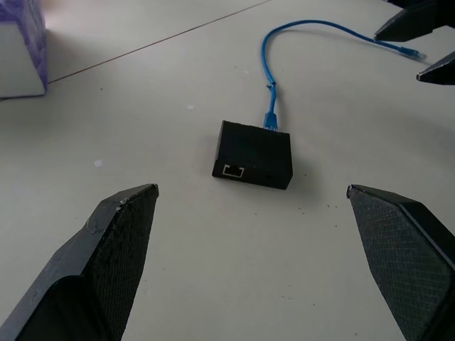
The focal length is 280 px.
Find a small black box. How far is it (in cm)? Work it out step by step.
Position in the image: (253, 154)
Edge pixels: (217, 148), (291, 162)
Apparent span = sqrt((291 - 217)^2 + (162 - 148)^2) = 75 px
Physical span ≈ 5.7 cm
Depth = focal length * physical span / apparent span = 280 * 5.7 / 75 = 21.3 cm
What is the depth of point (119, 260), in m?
0.069
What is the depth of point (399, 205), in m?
0.074
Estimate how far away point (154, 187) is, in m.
0.101
